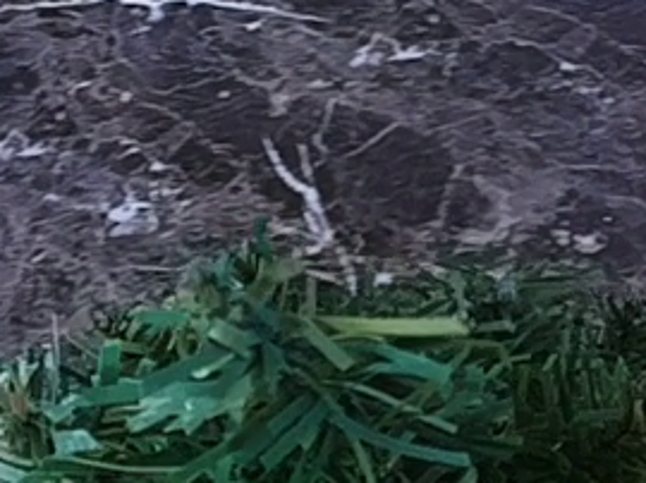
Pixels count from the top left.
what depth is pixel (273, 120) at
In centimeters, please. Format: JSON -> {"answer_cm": 48.2}
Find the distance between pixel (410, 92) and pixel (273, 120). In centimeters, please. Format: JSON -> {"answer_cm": 8.2}
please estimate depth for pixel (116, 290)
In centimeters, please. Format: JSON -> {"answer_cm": 46.1}
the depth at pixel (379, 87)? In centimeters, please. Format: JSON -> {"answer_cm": 47.6}
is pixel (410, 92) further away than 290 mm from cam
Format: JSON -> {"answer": true}
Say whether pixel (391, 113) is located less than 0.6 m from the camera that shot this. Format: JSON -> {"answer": true}
